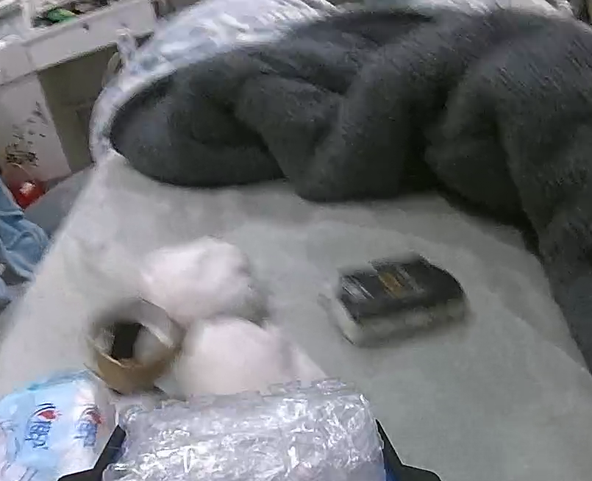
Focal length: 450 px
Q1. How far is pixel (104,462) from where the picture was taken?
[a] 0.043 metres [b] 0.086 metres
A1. b

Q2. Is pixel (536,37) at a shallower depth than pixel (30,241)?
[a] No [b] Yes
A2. b

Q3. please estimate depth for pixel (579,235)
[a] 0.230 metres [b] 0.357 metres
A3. a

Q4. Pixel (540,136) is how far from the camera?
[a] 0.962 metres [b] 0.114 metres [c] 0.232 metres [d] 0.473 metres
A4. c

